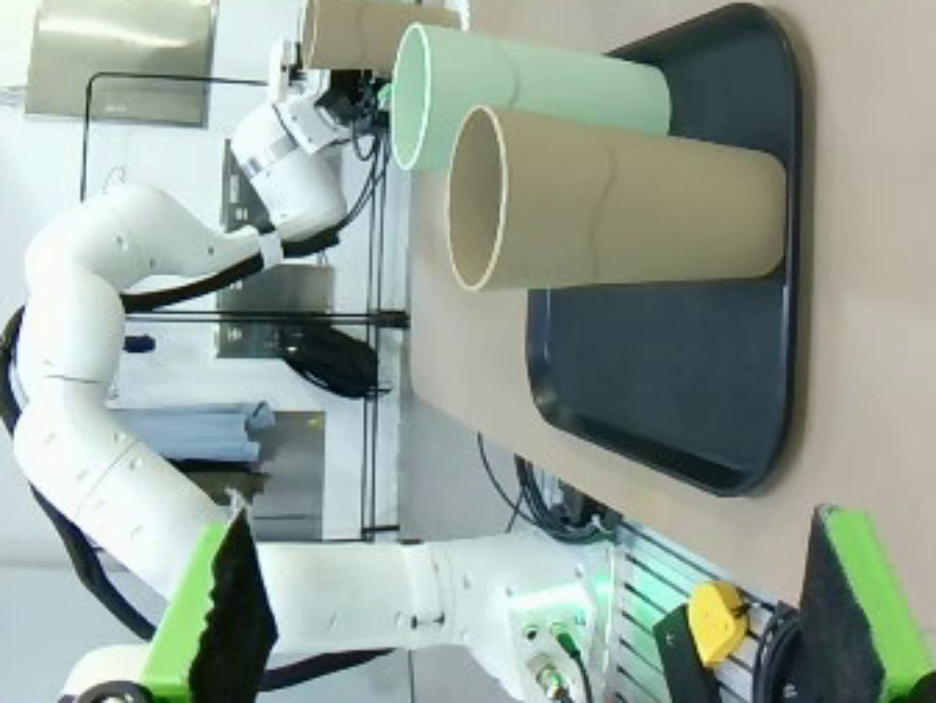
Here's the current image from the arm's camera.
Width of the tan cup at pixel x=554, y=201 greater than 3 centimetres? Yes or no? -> yes
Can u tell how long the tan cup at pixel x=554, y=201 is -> about 17 centimetres
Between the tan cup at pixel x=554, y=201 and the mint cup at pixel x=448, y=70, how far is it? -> about 15 centimetres
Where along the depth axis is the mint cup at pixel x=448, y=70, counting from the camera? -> about 54 centimetres
